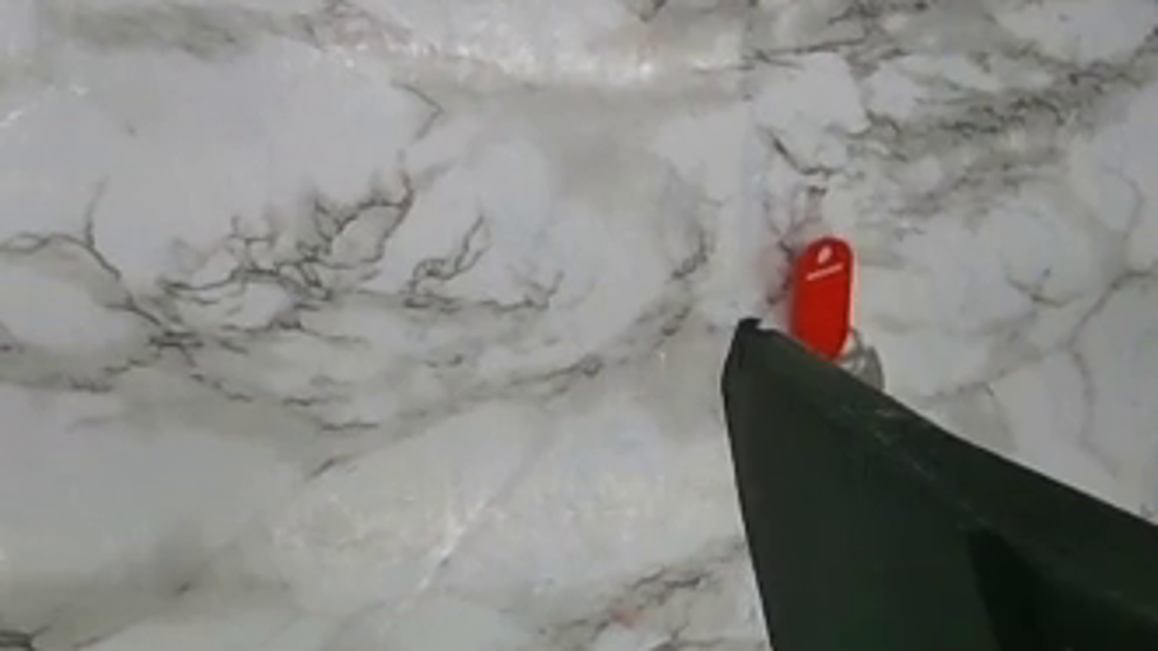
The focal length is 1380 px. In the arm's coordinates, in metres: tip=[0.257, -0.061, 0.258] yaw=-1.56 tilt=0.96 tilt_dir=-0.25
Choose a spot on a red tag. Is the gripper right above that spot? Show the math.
Red tag: at (823, 267)
Going straight down, the gripper lands at: (63, 288)
Error right in the image ~ 0.239 m
Error up in the image ~ 0.004 m
Image right, in the arm's axes = (cos(yaw), sin(yaw)) = (cos(-1.56), sin(-1.56)) = (0.011, -1.000)
Image up, in the arm's axes = (-sin(yaw), cos(yaw)) = (1.000, 0.011)
Move = error right * image right + error up * image up = 0.239 * (0.011, -1.000) + 0.004 * (1.000, 0.011) = (0.007, -0.239) m
Target = tip + move = (0.257, -0.061) + (0.007, -0.239) = (0.264, -0.300) m
Distance to move = sqrt(0.007**2 + (-0.239)**2) = 0.239 m
Lined up (within 0.02 m)? 0.239 >= 0.02, so no
